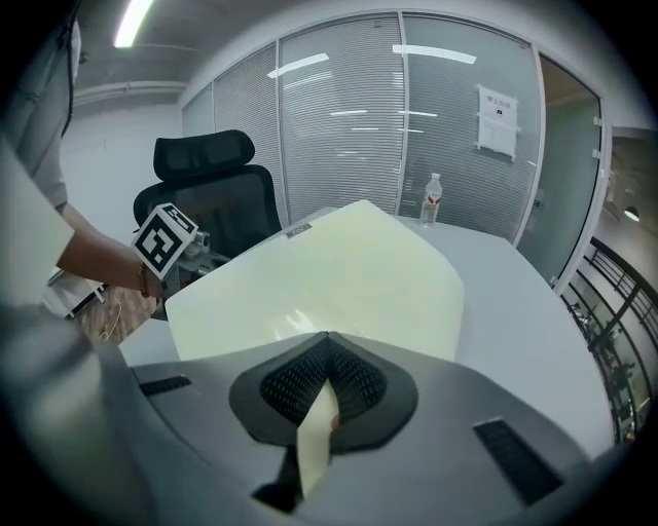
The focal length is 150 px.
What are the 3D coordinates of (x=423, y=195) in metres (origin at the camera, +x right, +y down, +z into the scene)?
(0.701, -0.487, 1.020)

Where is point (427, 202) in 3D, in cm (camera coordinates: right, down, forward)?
(39.0, -23.1, 54.5)

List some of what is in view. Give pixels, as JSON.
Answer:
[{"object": "water bottle", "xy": [432, 199]}]

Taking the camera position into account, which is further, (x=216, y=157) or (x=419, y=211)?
(x=419, y=211)

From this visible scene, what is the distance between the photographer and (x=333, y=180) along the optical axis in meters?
1.230

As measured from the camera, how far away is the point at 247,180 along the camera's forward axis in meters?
0.517

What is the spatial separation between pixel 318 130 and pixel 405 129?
67.8cm

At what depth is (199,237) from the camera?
19.0 cm

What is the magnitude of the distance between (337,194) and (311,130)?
0.598 meters

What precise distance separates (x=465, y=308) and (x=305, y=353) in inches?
12.89

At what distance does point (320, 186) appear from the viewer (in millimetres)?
1302

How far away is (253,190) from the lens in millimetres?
546

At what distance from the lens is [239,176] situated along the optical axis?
1.602ft

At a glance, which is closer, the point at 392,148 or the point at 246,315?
the point at 246,315

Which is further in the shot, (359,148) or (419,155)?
(359,148)

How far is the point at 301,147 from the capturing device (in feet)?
3.857

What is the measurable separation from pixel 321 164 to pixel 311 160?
106 millimetres

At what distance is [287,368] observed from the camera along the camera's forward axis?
66 millimetres
